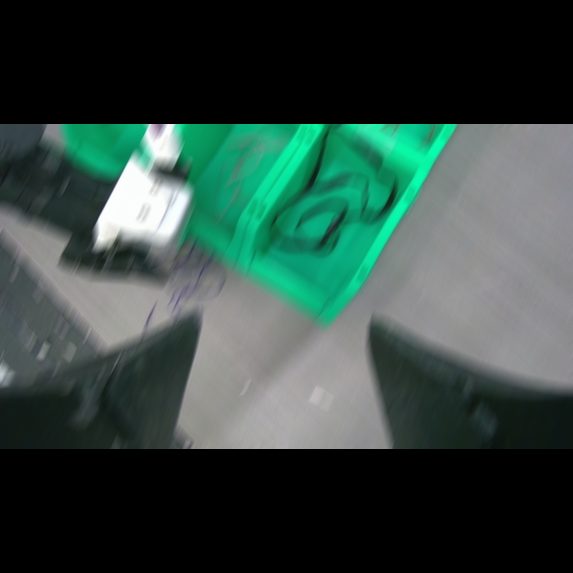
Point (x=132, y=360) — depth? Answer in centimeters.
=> about 8.9 cm
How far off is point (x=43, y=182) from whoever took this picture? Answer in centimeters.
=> about 21.3 cm
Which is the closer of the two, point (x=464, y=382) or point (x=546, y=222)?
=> point (x=464, y=382)
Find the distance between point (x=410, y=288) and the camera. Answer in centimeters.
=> about 35.7 cm
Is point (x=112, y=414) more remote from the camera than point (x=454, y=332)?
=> no
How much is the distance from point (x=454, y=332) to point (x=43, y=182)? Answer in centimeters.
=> about 41.2 cm
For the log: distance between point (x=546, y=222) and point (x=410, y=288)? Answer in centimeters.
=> about 17.7 cm
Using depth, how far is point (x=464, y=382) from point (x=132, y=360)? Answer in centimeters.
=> about 8.9 cm
